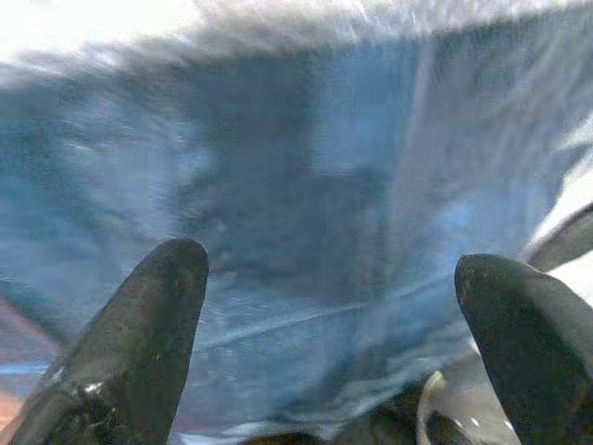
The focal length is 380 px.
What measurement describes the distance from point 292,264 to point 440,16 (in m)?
0.145

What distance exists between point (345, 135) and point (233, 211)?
6.3 cm

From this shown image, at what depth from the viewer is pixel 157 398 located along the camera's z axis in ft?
0.219

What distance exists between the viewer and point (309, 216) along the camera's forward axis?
201 mm

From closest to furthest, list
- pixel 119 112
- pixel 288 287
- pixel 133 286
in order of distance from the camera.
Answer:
1. pixel 133 286
2. pixel 119 112
3. pixel 288 287

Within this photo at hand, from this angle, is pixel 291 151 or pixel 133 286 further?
pixel 291 151

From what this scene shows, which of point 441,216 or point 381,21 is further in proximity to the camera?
point 441,216

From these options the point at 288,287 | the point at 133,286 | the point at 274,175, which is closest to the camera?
the point at 133,286

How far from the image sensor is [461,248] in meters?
0.287

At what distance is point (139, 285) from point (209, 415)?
32.7 cm

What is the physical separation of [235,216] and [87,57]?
0.308 ft

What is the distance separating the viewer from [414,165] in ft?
0.654

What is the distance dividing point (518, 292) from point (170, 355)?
7.0 cm

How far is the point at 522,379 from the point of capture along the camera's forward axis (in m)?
0.073

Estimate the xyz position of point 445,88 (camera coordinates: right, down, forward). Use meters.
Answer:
(0.065, -0.060, 0.168)

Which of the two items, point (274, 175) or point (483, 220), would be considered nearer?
point (274, 175)

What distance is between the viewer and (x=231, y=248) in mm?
199

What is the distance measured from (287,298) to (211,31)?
0.579 ft

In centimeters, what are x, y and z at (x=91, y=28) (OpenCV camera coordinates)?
(-5.5, -5.1, 9.9)

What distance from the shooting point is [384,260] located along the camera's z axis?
0.833 ft

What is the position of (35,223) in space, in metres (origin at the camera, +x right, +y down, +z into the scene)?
(-0.107, 0.001, 0.152)

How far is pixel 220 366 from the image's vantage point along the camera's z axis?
286 mm

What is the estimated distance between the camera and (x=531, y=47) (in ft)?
0.560
